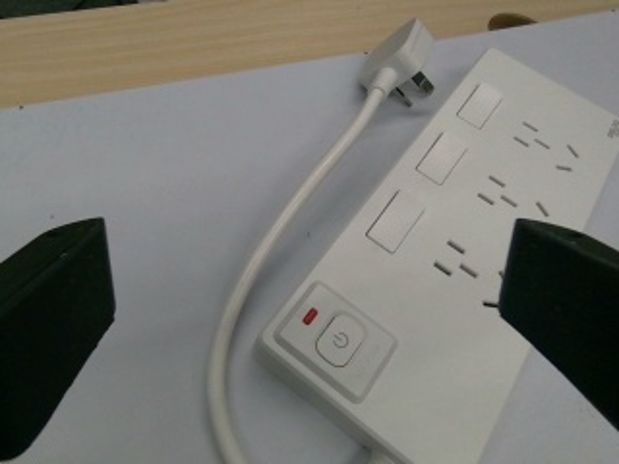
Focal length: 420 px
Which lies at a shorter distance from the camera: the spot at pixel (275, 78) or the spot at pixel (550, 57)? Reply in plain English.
The spot at pixel (275, 78) is nearer.

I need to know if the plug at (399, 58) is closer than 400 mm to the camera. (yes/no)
yes

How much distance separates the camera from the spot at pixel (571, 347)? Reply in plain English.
The spot at pixel (571, 347) sits about 83 mm away.

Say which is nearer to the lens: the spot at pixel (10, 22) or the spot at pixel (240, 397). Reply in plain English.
The spot at pixel (240, 397) is in front.

